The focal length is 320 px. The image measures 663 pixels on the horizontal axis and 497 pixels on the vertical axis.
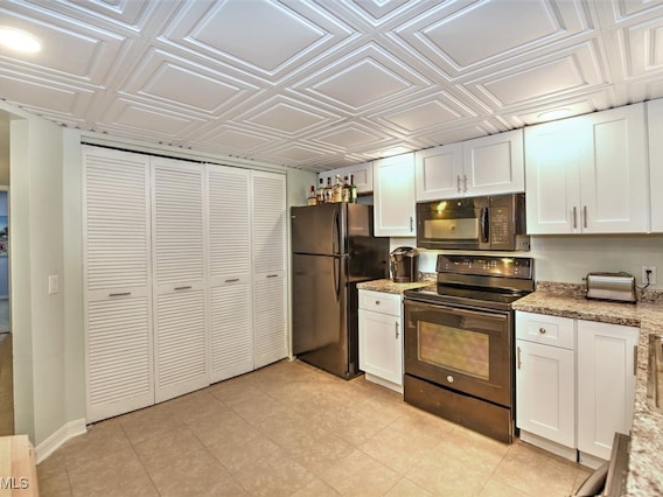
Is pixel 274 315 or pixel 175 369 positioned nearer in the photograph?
pixel 175 369

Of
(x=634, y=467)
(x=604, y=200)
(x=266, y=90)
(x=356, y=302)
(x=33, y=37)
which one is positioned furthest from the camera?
(x=356, y=302)

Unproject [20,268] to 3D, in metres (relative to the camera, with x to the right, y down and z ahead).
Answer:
(-2.00, 0.13, 2.01)

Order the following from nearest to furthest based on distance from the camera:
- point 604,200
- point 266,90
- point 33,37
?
point 33,37 → point 266,90 → point 604,200

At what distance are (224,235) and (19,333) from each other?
1645 millimetres

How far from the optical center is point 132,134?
2.46 metres

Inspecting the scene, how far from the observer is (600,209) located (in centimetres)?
217

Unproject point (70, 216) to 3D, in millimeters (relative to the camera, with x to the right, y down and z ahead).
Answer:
(-1907, -234, 2297)

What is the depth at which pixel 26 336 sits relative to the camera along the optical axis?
6.62 feet

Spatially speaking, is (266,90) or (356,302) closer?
(266,90)

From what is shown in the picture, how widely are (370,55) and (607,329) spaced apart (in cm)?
195

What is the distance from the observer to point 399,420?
2490 millimetres

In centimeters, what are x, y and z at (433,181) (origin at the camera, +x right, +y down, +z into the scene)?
(90, -60, 291)

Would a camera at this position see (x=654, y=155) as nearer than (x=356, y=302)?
Yes

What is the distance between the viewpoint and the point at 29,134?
1990 mm

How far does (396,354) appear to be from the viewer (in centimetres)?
286

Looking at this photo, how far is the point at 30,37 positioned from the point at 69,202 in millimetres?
1355

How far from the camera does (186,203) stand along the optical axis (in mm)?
2896

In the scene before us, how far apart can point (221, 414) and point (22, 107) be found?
8.19 ft

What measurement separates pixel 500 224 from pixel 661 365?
144 cm

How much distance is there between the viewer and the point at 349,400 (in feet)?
9.17

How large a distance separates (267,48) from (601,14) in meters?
1.28

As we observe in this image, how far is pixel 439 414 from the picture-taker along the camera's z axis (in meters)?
2.53
